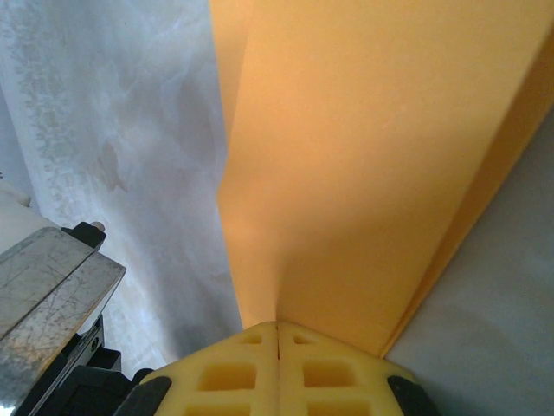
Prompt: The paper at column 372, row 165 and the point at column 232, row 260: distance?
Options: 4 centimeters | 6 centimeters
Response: 6 centimeters

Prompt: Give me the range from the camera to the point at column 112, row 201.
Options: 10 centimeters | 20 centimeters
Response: 20 centimeters

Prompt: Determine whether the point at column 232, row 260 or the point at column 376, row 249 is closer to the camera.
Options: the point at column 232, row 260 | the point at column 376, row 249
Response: the point at column 376, row 249

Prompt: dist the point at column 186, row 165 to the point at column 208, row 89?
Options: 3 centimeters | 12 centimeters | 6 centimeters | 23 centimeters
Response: 3 centimeters

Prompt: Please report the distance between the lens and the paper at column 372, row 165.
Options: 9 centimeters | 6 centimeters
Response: 6 centimeters

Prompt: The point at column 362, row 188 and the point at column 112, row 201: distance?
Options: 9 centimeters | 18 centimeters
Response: 18 centimeters

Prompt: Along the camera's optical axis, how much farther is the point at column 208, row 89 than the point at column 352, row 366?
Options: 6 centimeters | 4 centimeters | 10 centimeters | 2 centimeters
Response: 2 centimeters

